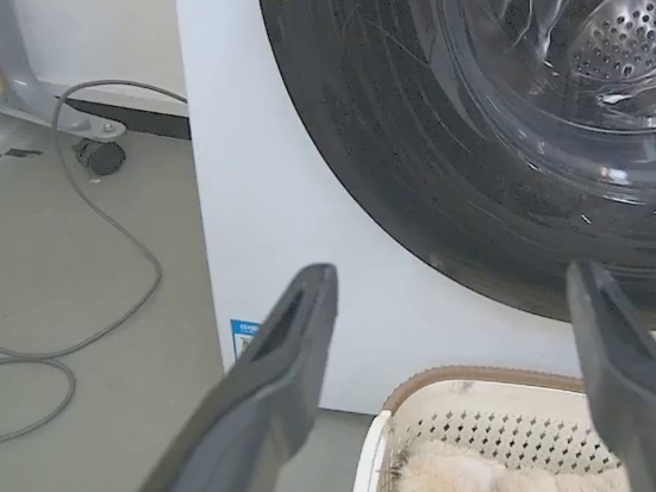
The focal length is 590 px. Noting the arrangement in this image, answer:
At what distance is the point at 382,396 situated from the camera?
0.583 metres

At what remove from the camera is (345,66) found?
13.86 inches

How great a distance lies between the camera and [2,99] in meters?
1.050

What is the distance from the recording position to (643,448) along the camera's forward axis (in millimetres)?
65

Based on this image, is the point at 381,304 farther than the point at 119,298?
No

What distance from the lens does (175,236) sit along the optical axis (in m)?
0.907

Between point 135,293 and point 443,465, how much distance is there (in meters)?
0.501

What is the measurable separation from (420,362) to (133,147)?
0.757 meters

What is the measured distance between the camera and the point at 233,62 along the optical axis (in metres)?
0.399

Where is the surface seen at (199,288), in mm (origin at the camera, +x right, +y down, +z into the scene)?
(-161, 57, 812)

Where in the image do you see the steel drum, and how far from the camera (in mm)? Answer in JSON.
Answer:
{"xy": [647, 35], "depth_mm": 363}

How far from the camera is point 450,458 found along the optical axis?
0.456m

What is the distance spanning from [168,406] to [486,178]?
17.63 inches

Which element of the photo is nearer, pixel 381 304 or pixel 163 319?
pixel 381 304

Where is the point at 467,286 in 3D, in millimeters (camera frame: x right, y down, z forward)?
(104, 32, 433)

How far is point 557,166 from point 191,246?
0.599 metres

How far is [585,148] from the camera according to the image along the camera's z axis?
0.405 metres

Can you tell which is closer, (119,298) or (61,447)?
(61,447)
